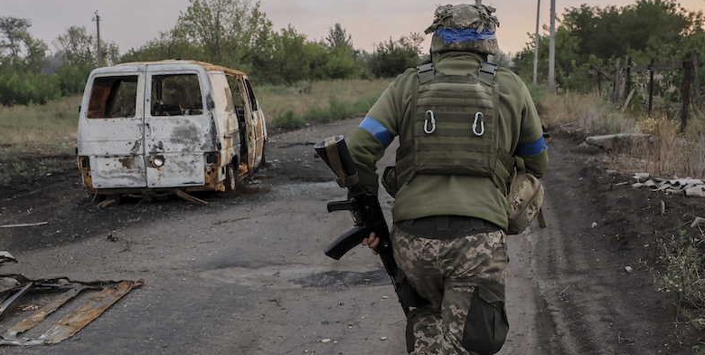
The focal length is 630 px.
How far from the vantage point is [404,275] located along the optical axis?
2.74 metres

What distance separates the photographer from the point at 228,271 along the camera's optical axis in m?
5.75

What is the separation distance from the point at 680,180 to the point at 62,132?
53.8 ft

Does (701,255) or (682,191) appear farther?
(682,191)

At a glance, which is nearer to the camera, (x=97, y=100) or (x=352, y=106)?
(x=97, y=100)

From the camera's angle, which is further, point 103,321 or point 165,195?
point 165,195

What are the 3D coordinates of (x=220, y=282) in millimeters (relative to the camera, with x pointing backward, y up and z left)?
(-5409, -889, 1118)

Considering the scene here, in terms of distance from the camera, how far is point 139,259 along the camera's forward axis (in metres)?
6.12

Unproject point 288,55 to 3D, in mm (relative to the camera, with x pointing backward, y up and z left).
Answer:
(-49510, 9526, 4969)

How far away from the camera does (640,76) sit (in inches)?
663

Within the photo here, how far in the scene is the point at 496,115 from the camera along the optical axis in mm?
2596

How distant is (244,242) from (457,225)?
14.7 feet

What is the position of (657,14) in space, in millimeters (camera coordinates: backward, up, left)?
(-50591, 13160, -24747)

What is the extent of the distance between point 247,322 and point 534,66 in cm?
3907

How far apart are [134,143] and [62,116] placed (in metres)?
17.7

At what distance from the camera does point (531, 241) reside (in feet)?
22.0

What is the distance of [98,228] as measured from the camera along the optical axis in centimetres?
743

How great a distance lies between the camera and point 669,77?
13.8 metres

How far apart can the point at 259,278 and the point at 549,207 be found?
421 cm

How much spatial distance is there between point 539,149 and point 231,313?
2.73 meters

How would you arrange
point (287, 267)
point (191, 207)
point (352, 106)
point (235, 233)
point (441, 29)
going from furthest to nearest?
point (352, 106) → point (191, 207) → point (235, 233) → point (287, 267) → point (441, 29)

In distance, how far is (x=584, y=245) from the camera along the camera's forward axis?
6.16 m

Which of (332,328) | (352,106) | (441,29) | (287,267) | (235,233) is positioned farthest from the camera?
(352,106)
